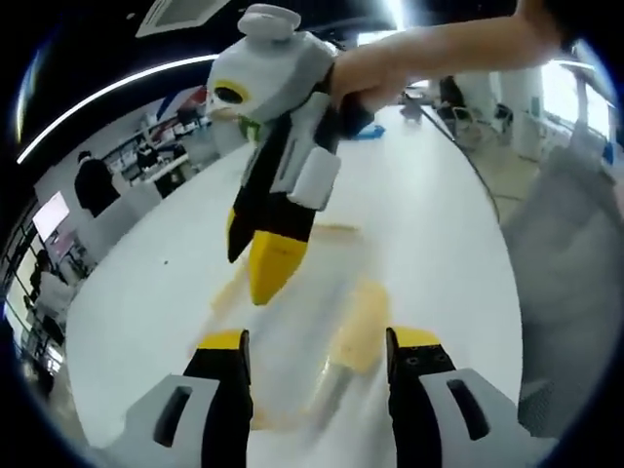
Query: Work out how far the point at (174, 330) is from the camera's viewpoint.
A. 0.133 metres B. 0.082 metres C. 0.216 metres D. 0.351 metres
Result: C
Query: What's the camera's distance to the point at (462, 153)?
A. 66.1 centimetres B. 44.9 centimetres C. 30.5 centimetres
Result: B
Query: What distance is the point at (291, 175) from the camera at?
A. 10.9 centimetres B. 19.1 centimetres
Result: A
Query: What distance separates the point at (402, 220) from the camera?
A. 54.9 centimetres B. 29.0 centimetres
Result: B
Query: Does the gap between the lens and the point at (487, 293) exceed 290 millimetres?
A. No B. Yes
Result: A
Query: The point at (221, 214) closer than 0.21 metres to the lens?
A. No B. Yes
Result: A
